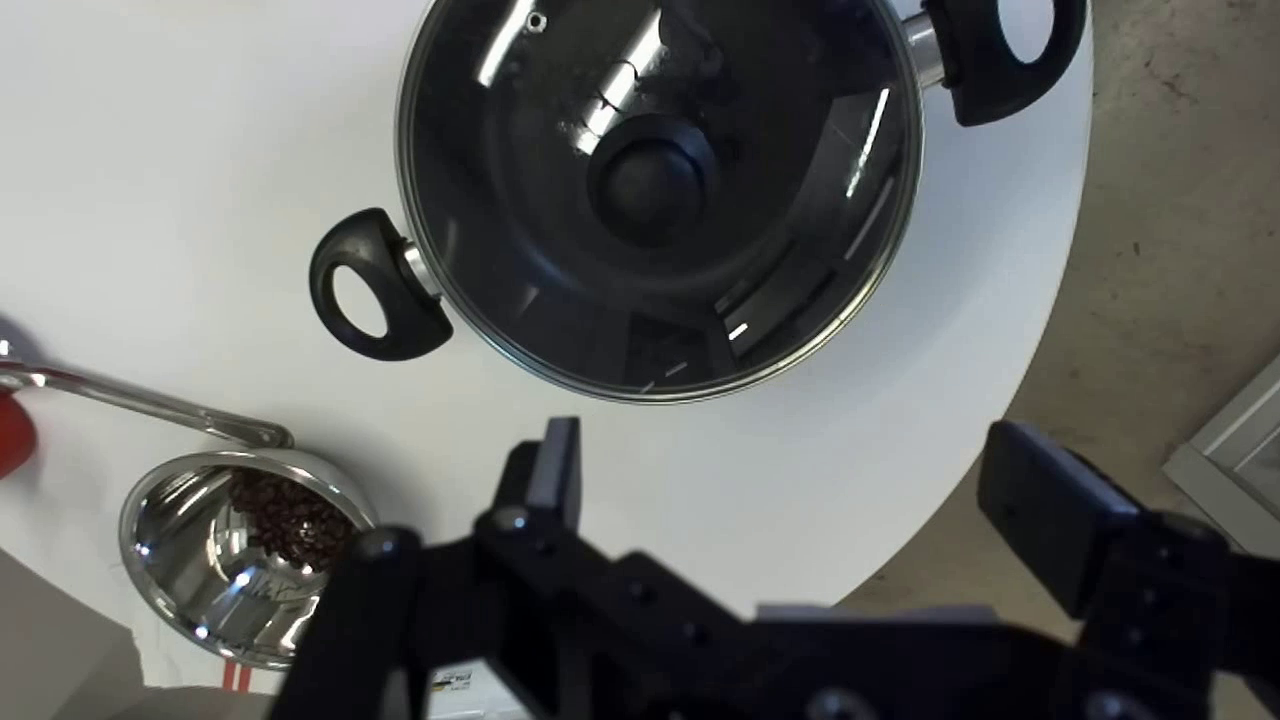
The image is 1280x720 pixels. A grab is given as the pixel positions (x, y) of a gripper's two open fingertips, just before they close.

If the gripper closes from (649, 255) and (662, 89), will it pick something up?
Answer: Yes

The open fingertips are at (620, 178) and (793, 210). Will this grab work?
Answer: No

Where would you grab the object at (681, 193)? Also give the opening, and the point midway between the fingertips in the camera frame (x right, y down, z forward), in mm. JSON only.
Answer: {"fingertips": [[567, 156], [740, 194]], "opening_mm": 81, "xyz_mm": [7, -84, 333]}

